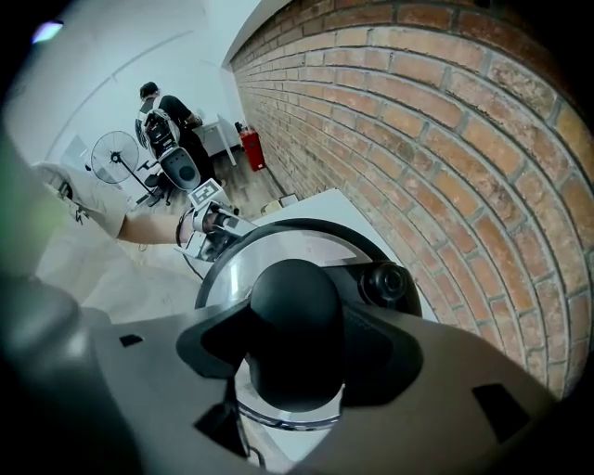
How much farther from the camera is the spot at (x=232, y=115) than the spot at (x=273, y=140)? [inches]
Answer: My estimate is 25.2 inches.
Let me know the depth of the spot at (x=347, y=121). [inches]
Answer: Close to 13.4 inches.
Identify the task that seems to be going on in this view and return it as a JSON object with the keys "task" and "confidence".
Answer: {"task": "working with a hand-held gripper over a round, shiny object on a white table", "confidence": "low"}
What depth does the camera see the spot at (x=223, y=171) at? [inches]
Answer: 77.0 inches from the camera.
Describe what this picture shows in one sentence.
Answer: A fisheye view from a gripper shows a round, shiny object with a dark rim on a white surface beside a brick wall, with someone's arm at the left and a person in dark clothes standing near a fan in the background.
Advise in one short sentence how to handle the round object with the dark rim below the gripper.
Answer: Grip it gently by its rim and keep it level to avoid scratching the shiny surface.
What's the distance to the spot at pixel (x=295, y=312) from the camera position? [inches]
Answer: Depth: 3.4 inches.
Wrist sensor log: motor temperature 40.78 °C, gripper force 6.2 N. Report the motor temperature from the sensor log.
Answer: 40.78 °C
